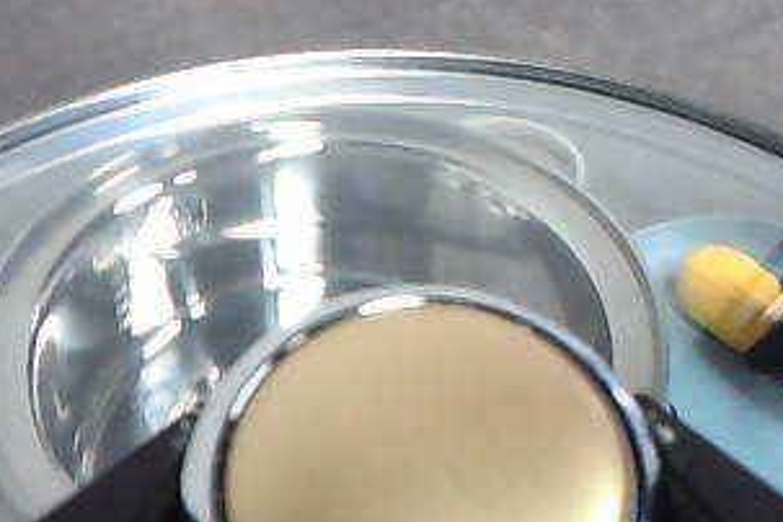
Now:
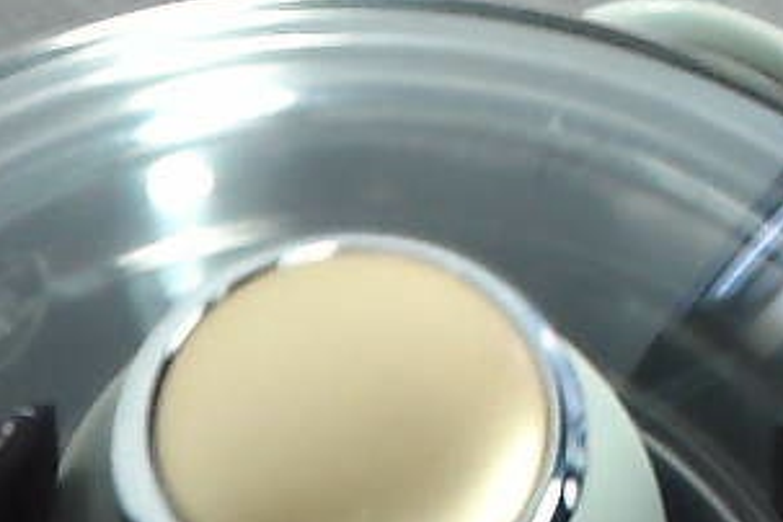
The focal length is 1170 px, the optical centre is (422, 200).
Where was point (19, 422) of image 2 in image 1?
on the gripper
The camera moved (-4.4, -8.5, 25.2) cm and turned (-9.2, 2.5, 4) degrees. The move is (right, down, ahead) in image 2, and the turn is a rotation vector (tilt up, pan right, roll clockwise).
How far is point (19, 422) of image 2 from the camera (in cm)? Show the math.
Same point in image 1: it moves with the camera, so can't triangulate
Depth by eye ≈ 12.2 cm
